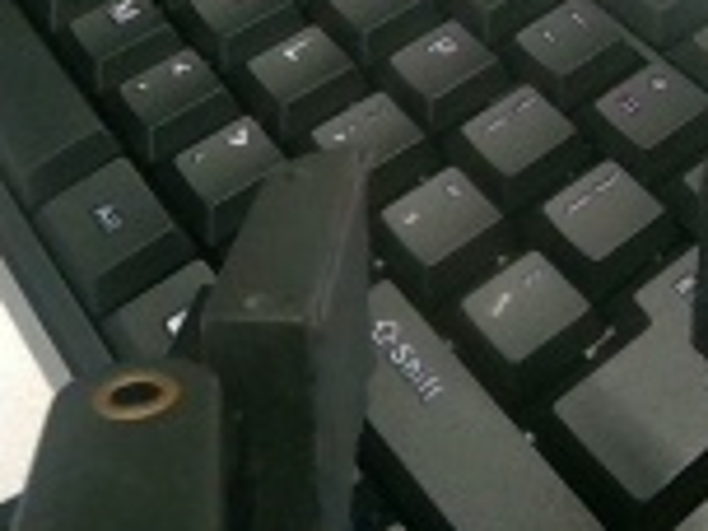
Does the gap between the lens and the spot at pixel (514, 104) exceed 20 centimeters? No
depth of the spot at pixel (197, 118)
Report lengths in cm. 16.4 centimeters
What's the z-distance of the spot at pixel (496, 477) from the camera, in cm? 12.8 centimeters
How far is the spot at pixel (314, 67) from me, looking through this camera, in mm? 164 millimeters
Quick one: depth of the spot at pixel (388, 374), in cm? 13.6 centimeters
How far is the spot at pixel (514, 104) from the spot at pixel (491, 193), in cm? 1.5 centimeters
